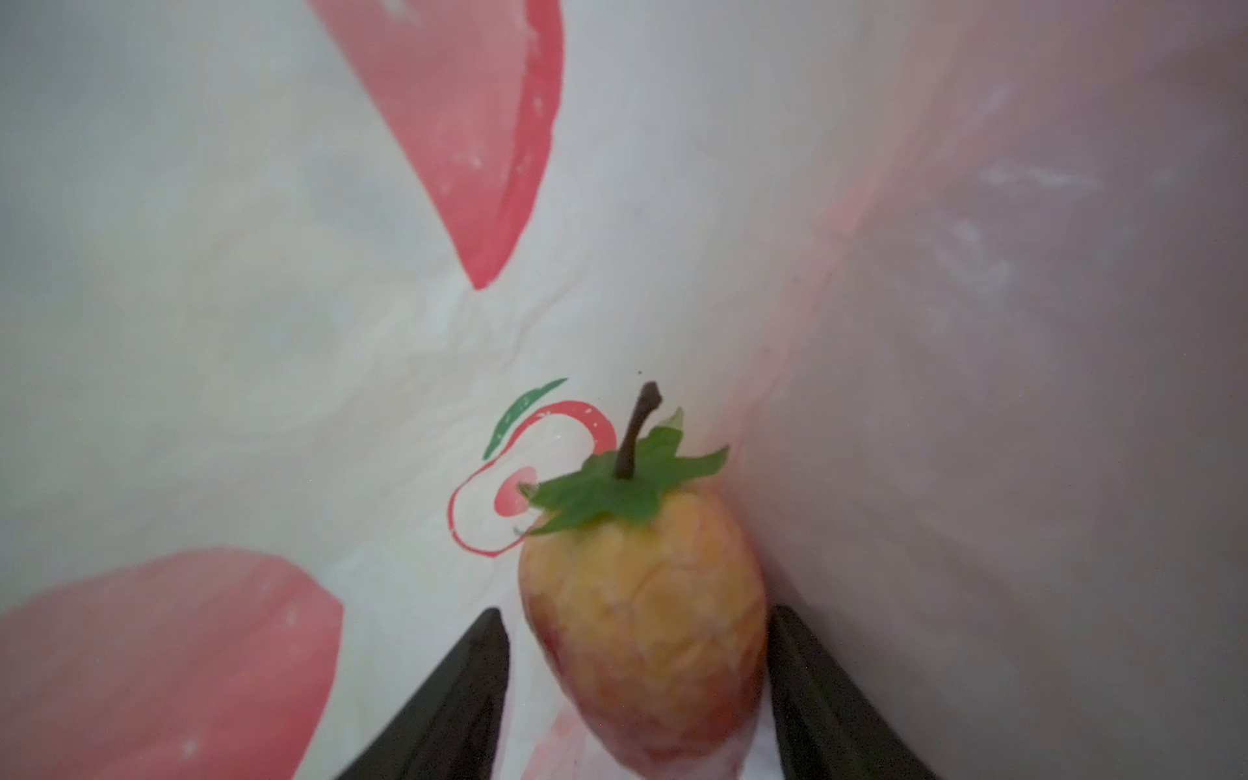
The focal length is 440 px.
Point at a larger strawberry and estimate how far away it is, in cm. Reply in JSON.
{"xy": [643, 597], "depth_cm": 7.4}
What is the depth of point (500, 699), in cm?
8.8
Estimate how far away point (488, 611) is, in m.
0.088
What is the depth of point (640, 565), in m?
0.075
